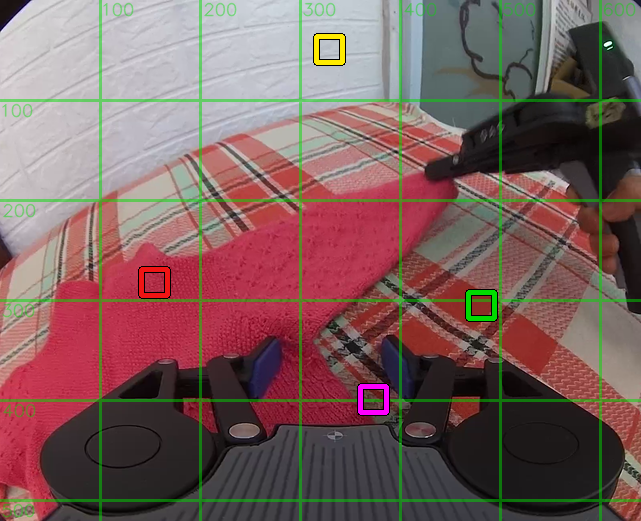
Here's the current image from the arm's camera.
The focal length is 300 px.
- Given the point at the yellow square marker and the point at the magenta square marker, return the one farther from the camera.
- The point at the yellow square marker
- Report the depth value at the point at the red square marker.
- Roughly 18.5 cm
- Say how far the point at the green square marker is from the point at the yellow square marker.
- Roughly 51.3 cm
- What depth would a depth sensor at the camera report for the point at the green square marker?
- Roughly 17.6 cm
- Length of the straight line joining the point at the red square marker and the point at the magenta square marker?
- Roughly 16.4 cm
